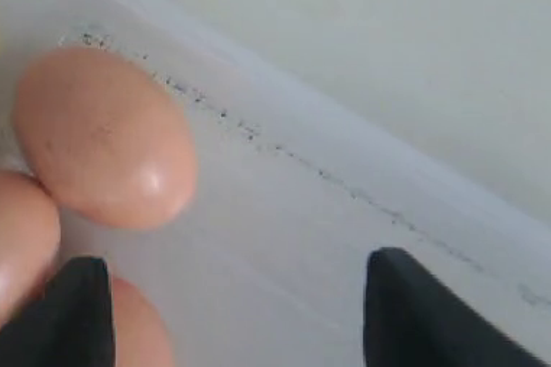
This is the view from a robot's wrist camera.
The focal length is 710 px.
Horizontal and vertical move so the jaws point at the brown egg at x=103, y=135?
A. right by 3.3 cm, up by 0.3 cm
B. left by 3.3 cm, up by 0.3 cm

B.

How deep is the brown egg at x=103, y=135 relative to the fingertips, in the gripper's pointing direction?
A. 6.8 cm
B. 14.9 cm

A.

